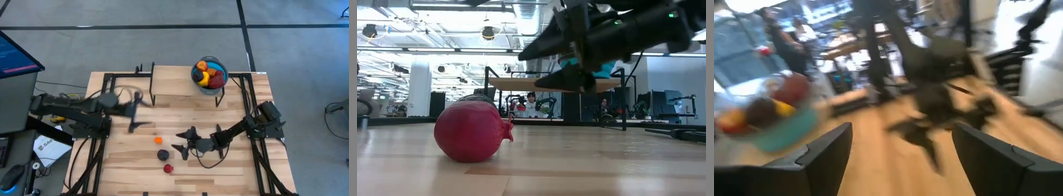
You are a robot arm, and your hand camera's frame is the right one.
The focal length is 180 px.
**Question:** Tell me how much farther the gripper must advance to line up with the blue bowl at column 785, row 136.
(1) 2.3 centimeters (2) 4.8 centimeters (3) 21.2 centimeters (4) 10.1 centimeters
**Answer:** (3) 21.2 centimeters

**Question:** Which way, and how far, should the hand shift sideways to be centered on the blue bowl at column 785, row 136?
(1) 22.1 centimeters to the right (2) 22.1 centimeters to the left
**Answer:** (2) 22.1 centimeters to the left

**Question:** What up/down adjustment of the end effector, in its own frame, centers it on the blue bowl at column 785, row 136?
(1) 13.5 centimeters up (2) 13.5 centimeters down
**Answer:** (2) 13.5 centimeters down

